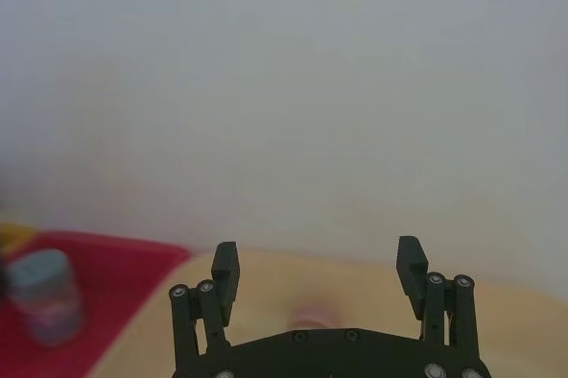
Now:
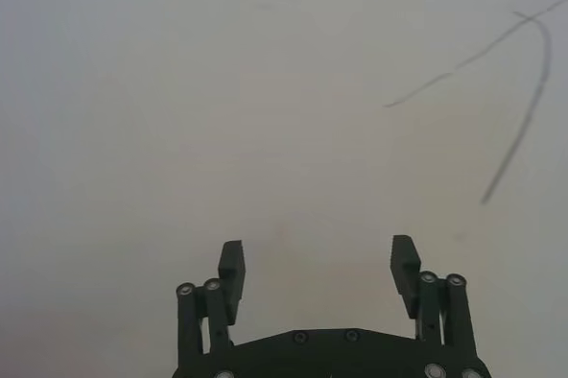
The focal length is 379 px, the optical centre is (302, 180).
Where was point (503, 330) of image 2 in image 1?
[533, 115]
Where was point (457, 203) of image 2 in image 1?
[471, 2]
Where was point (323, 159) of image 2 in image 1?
out of view
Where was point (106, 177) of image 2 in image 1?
[181, 54]
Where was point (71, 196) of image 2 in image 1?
[161, 75]
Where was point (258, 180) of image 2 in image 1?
[295, 25]
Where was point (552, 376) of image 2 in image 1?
out of view
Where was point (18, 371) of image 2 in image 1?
[163, 216]
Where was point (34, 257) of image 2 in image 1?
[149, 130]
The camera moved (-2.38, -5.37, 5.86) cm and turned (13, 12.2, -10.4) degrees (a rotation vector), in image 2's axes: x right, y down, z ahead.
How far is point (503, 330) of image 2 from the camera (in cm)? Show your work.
Match in image 1: (533, 115)
Lens distortion: small
Without the rotation = (533, 115) rotated by (-13, -12.2, 10.4) degrees = (433, 235)
Shift in y = 235 - 330 = -95 px
Pixels from centre = 235 - 180 = 55 px
Depth = (focal length * move down - pixels from centre * move ahead) / shift = (379 * (-5.37) - 55 * 5.86) / (-95) = (-2035.23 - 322.3) / (-95) = -2357.53 / (-95) = 24.8 cm
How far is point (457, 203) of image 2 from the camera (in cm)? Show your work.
Match in image 1: (471, 2)
Lens distortion: small
Without the rotation = (471, 2) rotated by (-13, -12.2, 10.4) degrees = (392, 128)
Shift in y = 128 - 203 = -75 px
Pixels from centre = 128 - 180 = -52 px
Depth = (focal length * move down - pixels from centre * move ahead) / shift = (379 * (-5.37) - (-52) * 5.86) / (-75) = (-2035.23 - (-304.72)) / (-75) = -1730.51 / (-75) = 23.1 cm
